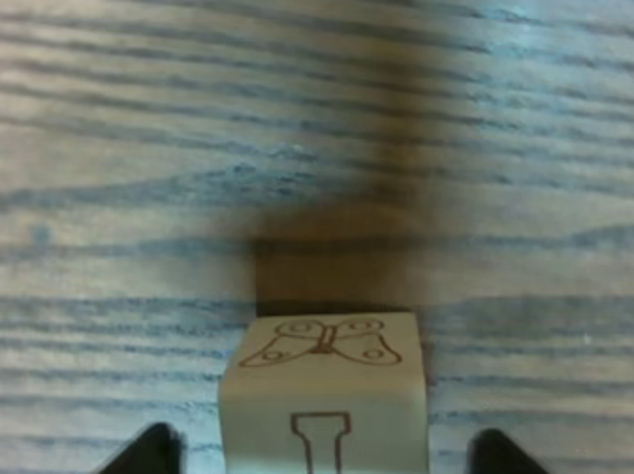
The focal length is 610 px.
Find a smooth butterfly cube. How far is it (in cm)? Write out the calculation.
Location: (322, 386)
Edges: (223, 437), (426, 432)
Span in the image = √((426 - 223)² + (437 - 432)²) = 203 px
Real span ≈ 2.8 cm
Depth = focal length · real span / span in the image = 610 · 2.8 / 203 = 8.4 cm
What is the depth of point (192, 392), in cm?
12.1
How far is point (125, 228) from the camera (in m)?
0.114
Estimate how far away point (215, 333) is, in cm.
11.8
